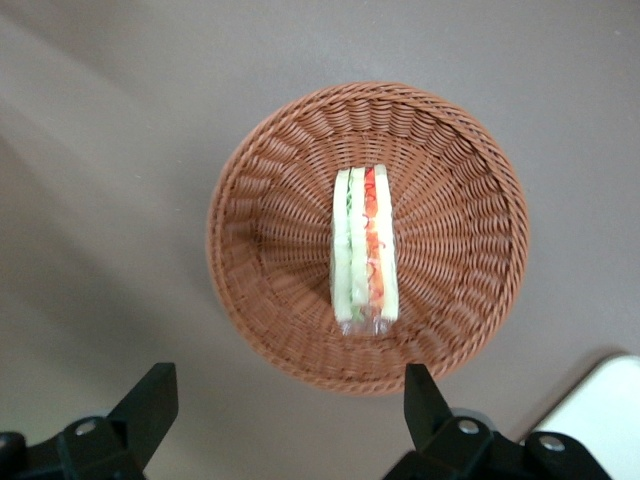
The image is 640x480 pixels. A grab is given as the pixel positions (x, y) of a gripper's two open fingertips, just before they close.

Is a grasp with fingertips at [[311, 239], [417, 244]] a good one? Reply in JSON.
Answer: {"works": true}

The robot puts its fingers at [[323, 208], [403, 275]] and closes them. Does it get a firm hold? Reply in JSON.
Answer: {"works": false, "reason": "slips"}

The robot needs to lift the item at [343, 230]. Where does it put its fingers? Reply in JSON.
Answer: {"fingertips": [[321, 245], [406, 240]]}

